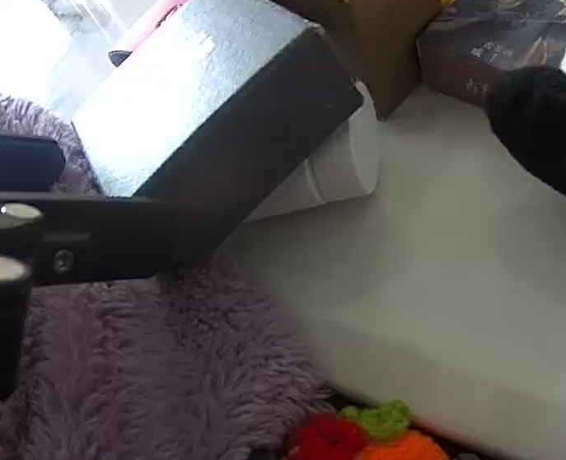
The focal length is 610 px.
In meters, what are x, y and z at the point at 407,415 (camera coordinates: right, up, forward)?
(0.027, -0.041, 0.128)

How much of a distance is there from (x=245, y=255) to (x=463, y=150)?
6.8 cm

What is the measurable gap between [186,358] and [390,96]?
0.314 feet

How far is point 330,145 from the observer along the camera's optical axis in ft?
0.511

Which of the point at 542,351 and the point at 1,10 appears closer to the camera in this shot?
the point at 542,351

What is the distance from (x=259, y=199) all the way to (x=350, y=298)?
34 millimetres

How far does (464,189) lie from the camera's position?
16.2 cm

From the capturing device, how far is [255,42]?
0.141 meters

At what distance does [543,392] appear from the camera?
126 mm

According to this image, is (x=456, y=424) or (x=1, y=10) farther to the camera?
(x=1, y=10)

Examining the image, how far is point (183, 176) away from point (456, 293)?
71 mm

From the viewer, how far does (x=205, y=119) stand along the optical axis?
5.40 inches

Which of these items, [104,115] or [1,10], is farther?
[1,10]

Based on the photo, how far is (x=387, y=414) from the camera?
128mm

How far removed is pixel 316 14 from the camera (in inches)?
6.25

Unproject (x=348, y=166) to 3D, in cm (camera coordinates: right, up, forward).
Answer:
(1.7, 1.6, 15.7)

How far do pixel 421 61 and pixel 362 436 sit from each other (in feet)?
0.367

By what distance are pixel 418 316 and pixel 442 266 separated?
15mm

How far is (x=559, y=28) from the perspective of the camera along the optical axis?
158 millimetres

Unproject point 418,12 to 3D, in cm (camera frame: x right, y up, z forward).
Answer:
(3.7, 6.5, 16.9)

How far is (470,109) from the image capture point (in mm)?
177
